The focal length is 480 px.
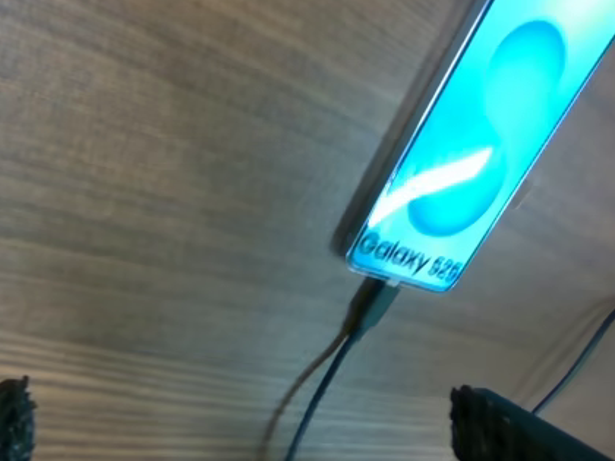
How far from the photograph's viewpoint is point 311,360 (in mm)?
236

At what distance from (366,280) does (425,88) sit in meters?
0.088

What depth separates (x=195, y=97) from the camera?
153 millimetres

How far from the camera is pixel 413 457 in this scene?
325 millimetres

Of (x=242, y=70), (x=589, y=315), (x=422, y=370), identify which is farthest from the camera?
(x=589, y=315)

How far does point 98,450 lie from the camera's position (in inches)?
7.93

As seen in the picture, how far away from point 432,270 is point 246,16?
5.56 inches

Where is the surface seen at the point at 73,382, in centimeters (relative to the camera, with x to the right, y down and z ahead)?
(-9.4, 6.1, 18.0)

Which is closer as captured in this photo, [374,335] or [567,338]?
[374,335]

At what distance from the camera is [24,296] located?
15.6cm

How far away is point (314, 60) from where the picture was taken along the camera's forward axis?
0.546 ft

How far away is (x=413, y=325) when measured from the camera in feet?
0.846

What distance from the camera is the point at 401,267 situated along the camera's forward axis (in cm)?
22.1

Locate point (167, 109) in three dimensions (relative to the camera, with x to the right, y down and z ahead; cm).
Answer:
(-4.6, -3.9, 15.1)

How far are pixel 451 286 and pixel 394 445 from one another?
12.9 cm

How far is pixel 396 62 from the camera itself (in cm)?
18.2

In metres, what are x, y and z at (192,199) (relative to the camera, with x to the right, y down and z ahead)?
(-0.042, -0.011, 0.169)

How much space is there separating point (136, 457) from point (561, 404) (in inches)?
12.73

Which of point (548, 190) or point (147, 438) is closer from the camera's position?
point (147, 438)

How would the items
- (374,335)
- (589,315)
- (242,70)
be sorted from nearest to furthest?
(242,70)
(374,335)
(589,315)

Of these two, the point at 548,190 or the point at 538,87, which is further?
the point at 548,190

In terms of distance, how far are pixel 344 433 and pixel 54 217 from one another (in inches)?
8.12

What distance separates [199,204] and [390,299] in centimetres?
10.9
